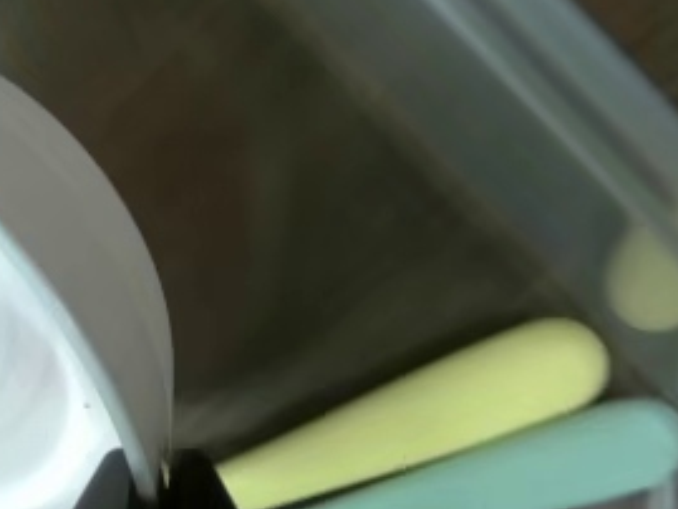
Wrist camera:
> Give the depth of the spot at (419, 298) relative to the camera.
approximately 18.8 centimeters
> Guess how far the spot at (253, 177) is from the lens.
approximately 18.1 centimeters
> Where along the depth axis is the spot at (497, 157), counting from the camera?
approximately 18.2 centimeters
> Find the depth of the spot at (638, 134).
approximately 18.2 centimeters
> I want to know how far the spot at (638, 134) is from the spot at (412, 13).
approximately 5.2 centimeters
> From the camera, how far is the spot at (412, 13)?
approximately 17.5 centimeters
> camera to the spot at (608, 89) distance pls
approximately 18.0 centimeters
> How far are the spot at (497, 157) and the spot at (253, 177) from each other?
approximately 5.2 centimeters
